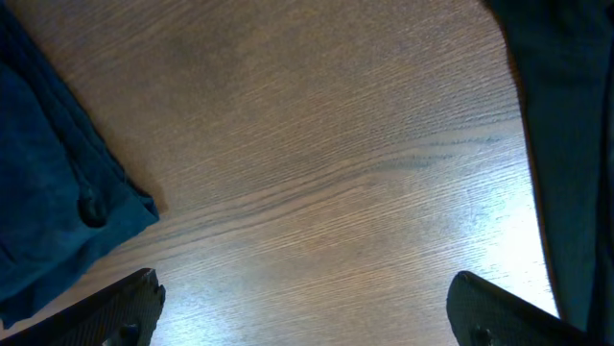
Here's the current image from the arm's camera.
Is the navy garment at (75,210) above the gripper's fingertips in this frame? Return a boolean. True
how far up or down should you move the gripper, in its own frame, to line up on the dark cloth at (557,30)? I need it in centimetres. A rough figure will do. Up: 7 centimetres
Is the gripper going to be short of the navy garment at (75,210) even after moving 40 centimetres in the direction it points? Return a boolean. False
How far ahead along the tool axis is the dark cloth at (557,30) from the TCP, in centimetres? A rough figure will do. 15 centimetres
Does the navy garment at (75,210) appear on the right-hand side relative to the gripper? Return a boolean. False
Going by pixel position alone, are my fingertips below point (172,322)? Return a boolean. False
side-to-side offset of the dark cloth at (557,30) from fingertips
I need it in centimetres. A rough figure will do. Right: 16 centimetres
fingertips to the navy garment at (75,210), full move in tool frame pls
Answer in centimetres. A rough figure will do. Left: 22 centimetres, down: 8 centimetres, forward: 18 centimetres
